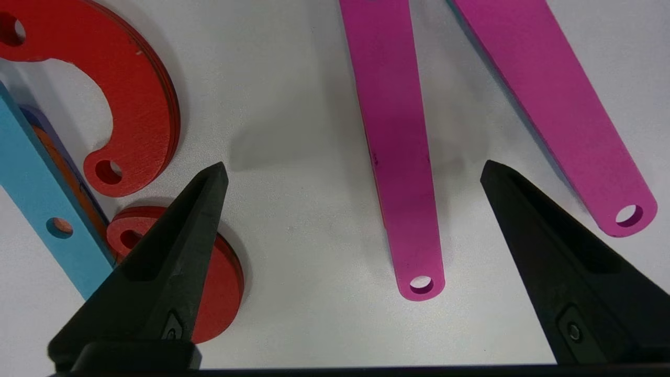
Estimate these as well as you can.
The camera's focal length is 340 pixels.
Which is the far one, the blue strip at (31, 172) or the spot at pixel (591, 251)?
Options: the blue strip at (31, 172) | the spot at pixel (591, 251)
the blue strip at (31, 172)

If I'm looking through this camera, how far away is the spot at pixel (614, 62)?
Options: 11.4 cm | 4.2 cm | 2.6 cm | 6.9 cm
11.4 cm

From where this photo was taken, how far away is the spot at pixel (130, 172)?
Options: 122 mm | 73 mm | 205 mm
122 mm

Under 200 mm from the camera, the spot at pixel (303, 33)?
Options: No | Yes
Yes

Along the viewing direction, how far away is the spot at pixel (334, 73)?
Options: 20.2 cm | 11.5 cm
11.5 cm

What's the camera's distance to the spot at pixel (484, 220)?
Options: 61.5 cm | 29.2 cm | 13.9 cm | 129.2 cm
13.9 cm

